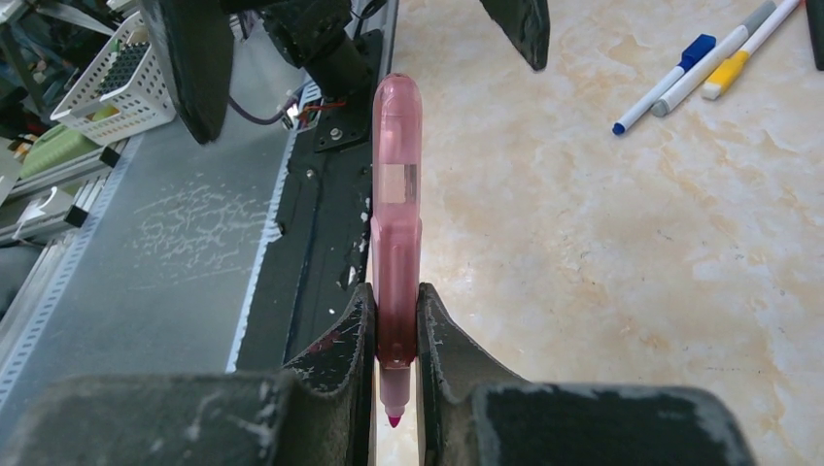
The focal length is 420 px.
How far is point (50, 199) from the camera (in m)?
0.671
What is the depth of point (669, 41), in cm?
35.3
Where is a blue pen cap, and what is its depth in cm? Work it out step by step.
Position in the image: (702, 44)
Endpoints: (679, 66), (712, 36)
Span in pixels = sqrt((712 - 679)^2 + (66 - 36)^2) = 45 px
True span ≈ 3.2 cm
Depth = focal length * true span / span in pixels = 420 * 3.2 / 45 = 29.9 cm
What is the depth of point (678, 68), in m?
0.323
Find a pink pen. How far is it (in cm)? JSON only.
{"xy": [395, 112], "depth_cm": 10.5}
